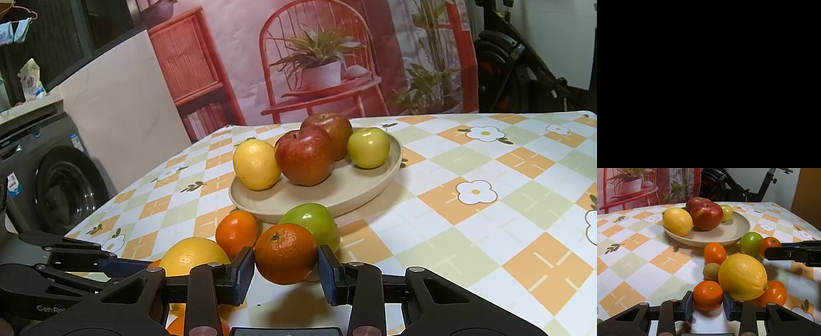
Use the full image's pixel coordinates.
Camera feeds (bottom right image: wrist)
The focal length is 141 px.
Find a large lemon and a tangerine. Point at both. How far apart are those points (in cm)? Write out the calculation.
Large lemon: at (743, 277), depth ≈ 13.7 cm
Tangerine: at (707, 295), depth ≈ 13.9 cm
Offset in the image plane ≈ 4.0 cm
Depth offset = 13.9 − 13.7 = 0.2 cm
Distance = √(offset in the image plane² + depth offset²) = √(4.0² + 0.2²) = 4.0 cm
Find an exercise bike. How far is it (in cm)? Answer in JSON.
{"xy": [731, 181], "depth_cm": 115.0}
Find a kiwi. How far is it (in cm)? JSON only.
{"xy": [710, 271], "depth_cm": 18.8}
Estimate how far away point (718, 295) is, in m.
0.142
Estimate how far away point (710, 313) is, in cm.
16.3
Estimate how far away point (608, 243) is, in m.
0.263
